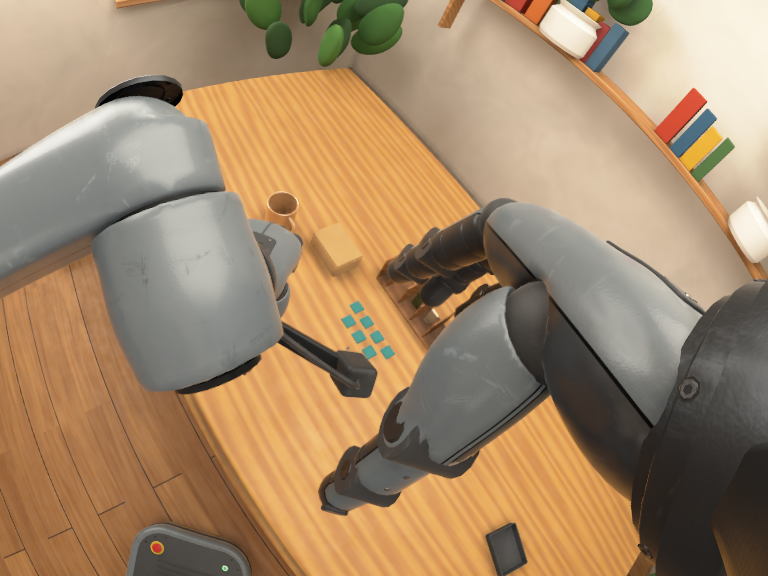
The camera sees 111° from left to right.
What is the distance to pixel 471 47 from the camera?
2.117 meters

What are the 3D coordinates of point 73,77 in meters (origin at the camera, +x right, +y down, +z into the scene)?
(-1.826, -1.238, 1.578)

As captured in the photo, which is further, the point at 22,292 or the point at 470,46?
the point at 470,46

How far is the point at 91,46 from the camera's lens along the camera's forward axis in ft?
4.952

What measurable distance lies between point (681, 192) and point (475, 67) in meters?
1.429

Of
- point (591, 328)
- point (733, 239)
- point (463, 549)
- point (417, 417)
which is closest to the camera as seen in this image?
point (591, 328)

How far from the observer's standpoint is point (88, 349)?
4.533 ft

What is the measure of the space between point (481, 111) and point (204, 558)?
8.781 ft

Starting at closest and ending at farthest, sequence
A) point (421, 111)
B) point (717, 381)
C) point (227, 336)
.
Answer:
point (717, 381) → point (227, 336) → point (421, 111)

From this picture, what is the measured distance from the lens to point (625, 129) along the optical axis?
163.9 centimetres

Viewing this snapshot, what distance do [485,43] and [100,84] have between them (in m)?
2.383

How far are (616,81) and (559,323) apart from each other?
2145 millimetres

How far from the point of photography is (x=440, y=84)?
243.0cm

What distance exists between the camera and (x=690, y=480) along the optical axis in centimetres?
3.6

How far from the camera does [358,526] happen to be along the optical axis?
79.3 cm

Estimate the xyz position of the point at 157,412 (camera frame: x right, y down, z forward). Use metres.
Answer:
(-0.932, 0.512, 1.385)

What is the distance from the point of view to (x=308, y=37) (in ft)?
8.147

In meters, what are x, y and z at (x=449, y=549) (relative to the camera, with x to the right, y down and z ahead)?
(0.163, 0.649, 0.823)

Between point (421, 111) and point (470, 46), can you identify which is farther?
point (421, 111)

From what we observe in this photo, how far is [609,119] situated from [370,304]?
5.316ft

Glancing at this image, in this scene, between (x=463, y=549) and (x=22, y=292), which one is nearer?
(x=463, y=549)

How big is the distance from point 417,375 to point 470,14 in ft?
8.586

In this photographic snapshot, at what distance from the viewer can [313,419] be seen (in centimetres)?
89.2
